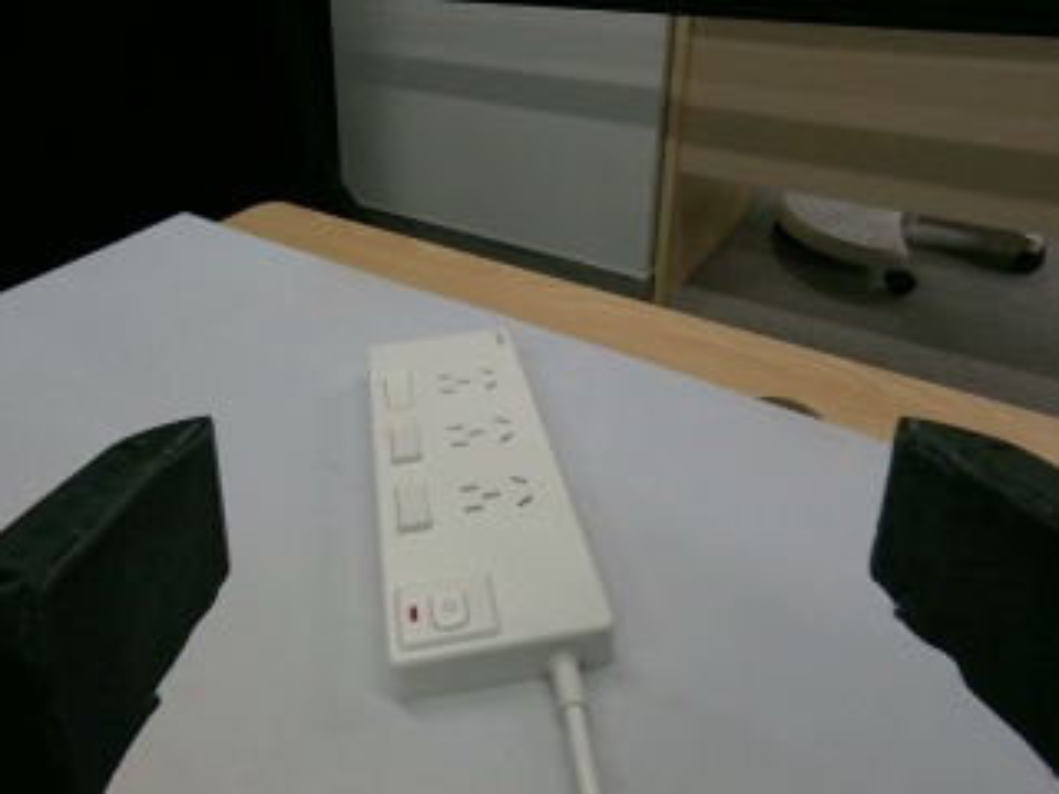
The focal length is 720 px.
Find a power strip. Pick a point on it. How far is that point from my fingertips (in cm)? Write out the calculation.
Where the fingertips would meet: at (538, 438), depth ≈ 11.2 cm
Power strip: at (494, 593), depth ≈ 28.2 cm
Ahead = object depth − fingertip depth = 28.2 − 11.2 = 17.0 cm
Right of the fingertips ≈ -0.4 cm
Down from the fingertips ≈ 7.1 cm
Distance = √(ahead² + right² + down²) = √(17.0² + (-0.4)² + 7.1²) = 18.4 cm
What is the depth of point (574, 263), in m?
1.74
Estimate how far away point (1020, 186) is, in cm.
115.3
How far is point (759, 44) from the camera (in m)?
1.26
